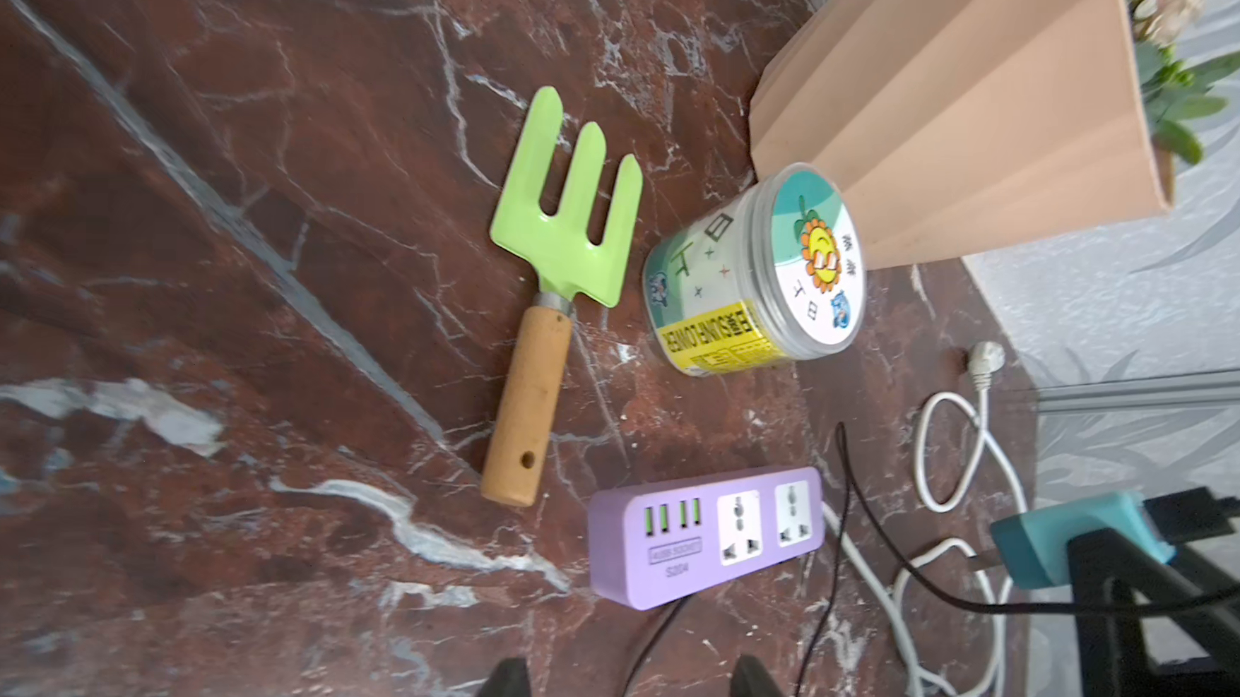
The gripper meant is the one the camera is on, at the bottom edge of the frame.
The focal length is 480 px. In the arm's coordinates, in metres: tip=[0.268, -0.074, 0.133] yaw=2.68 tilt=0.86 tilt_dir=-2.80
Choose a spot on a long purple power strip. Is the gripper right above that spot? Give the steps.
Long purple power strip: at (707, 536)
Where the gripper would land: (433, 574)
Gap right in the image ≈ 0.125 m
Gap up in the image ≈ 0.006 m
Image right, in the arm's axes = (cos(yaw), sin(yaw)) = (cos(2.68), sin(2.68)) = (-0.895, 0.445)
Image up, in the arm's axes = (-sin(yaw), cos(yaw)) = (-0.445, -0.895)
Move = gap right × image right + gap up × image up = 0.125 × (-0.895, 0.445) + 0.006 × (-0.445, -0.895) = (-0.115, 0.050) m
Target = tip + move = (0.268, -0.074) + (-0.115, 0.050) = (0.153, -0.024) m
Length of the move = √((-0.115)² + 0.050²) = 0.125 m
Lined up (within 0.02 m)? 0.125 ≥ 0.02, so no
